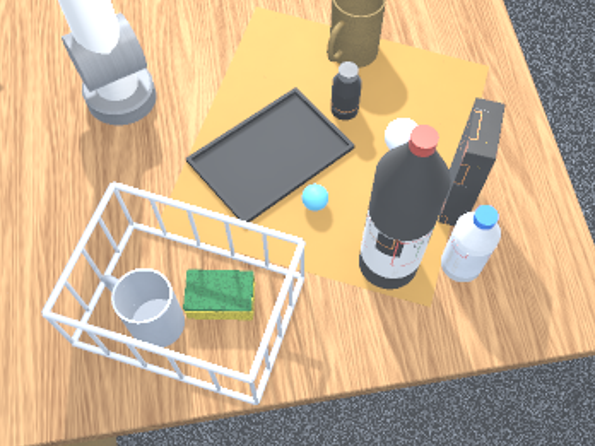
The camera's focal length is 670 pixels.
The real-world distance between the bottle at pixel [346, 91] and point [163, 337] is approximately 0.46m.
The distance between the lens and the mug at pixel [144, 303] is 0.94m.
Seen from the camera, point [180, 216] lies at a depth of 1.01m.
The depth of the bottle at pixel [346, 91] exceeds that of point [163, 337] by 0.15m.
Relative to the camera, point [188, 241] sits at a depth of 0.98m.
